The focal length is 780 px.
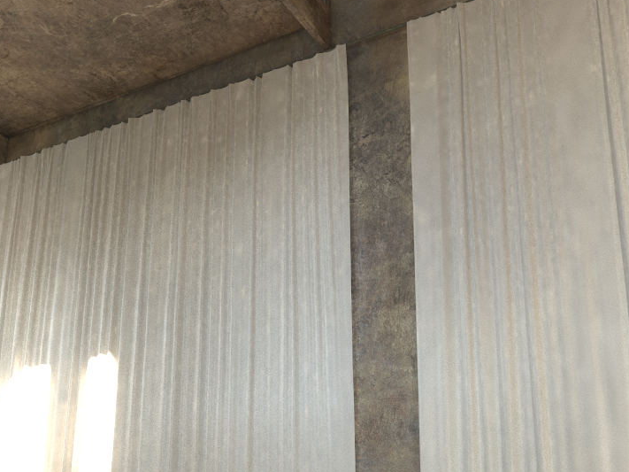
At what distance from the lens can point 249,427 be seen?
34.5ft

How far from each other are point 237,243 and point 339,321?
7.40ft

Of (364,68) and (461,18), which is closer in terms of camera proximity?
(461,18)

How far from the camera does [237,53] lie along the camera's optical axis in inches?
531

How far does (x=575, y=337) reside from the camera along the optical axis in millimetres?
8925

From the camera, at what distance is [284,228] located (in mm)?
11491

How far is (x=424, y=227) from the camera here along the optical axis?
10.4 m

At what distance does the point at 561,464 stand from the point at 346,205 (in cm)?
462

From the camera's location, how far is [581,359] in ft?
28.9

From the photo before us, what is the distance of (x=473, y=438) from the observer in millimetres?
8991

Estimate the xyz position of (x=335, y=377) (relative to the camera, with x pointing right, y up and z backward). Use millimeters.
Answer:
(285, -1884, -10230)

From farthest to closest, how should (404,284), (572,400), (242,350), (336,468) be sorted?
(242,350)
(404,284)
(336,468)
(572,400)

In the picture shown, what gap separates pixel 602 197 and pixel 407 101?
3.28 meters

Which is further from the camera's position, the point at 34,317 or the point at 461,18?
the point at 34,317

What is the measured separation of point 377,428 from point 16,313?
293 inches

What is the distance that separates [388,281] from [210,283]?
2879 millimetres

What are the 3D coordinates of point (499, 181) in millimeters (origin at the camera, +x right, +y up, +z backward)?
(2342, 678, -10061)

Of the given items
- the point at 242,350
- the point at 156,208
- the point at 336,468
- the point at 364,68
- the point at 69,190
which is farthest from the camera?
the point at 69,190

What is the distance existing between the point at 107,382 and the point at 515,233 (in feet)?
21.9

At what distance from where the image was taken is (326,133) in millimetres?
11733

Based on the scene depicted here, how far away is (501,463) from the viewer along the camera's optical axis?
8.83m

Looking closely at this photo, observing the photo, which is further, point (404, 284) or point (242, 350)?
point (242, 350)

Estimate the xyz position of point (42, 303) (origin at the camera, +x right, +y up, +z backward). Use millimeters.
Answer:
(-4787, -1179, -13570)
